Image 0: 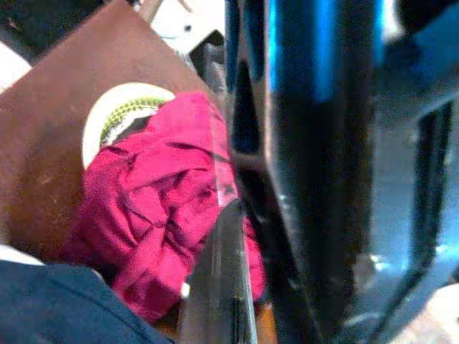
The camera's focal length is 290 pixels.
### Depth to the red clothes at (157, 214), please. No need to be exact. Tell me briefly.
Its depth is about 30 cm.

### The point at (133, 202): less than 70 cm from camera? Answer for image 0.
yep

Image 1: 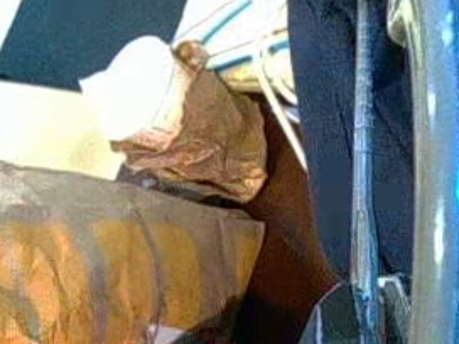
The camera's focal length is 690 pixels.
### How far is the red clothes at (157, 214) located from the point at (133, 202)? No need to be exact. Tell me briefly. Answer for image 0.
roughly 3 cm

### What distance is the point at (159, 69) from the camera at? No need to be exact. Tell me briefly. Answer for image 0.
Maybe 54 cm.

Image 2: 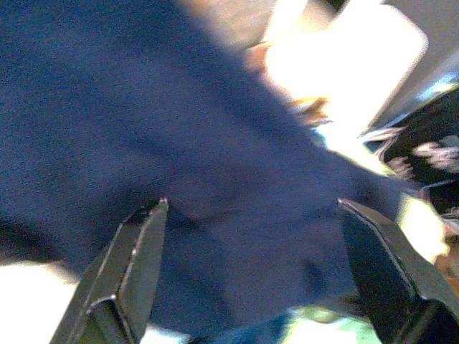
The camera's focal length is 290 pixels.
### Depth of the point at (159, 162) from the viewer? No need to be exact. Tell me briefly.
Roughly 11 cm.

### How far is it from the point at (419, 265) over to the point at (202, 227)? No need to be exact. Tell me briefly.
Approximately 8 cm.

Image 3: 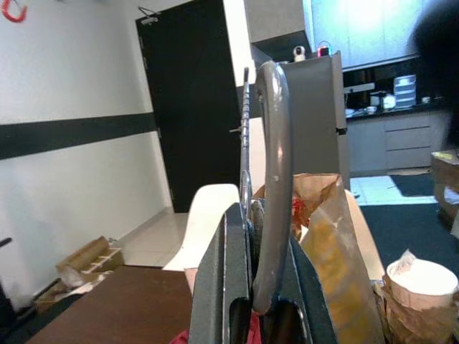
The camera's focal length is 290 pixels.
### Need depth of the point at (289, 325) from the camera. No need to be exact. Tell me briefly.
That's 7 cm.

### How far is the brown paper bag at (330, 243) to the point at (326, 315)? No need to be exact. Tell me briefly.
I'd say 34 cm.

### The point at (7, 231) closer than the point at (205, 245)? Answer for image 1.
yep

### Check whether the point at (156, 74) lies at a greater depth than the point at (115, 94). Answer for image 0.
yep

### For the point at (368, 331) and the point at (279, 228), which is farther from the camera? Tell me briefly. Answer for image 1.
The point at (279, 228) is further away.

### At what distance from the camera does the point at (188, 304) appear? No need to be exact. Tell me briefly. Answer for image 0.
7 cm, roughly.

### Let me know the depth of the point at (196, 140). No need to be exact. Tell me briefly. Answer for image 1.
Roughly 53 cm.

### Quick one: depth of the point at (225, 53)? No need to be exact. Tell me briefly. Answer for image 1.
Depth: 58 cm.

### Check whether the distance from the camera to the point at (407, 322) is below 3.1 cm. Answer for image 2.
nope

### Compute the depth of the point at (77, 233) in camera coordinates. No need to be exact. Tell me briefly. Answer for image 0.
Around 31 cm.

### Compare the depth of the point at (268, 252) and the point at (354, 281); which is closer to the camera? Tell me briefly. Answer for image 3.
Going with the point at (268, 252).

